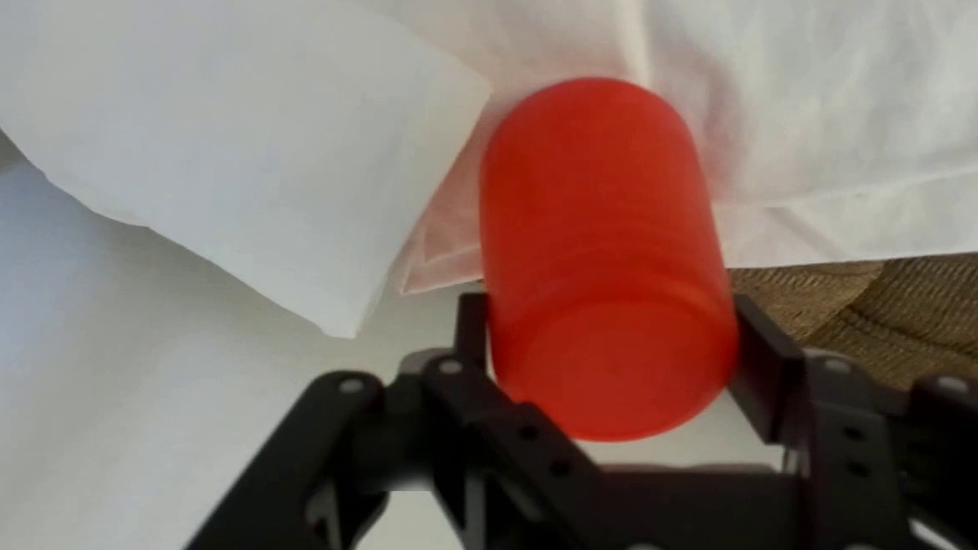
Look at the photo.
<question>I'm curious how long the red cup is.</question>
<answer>Roughly 104 millimeters at its longest.</answer>
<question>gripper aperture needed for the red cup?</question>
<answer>Somewhere near 61 millimeters.</answer>
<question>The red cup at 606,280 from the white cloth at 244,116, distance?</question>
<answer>Around 105 millimeters.</answer>
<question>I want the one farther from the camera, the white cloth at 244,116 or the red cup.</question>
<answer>The white cloth, it's more distant.</answer>
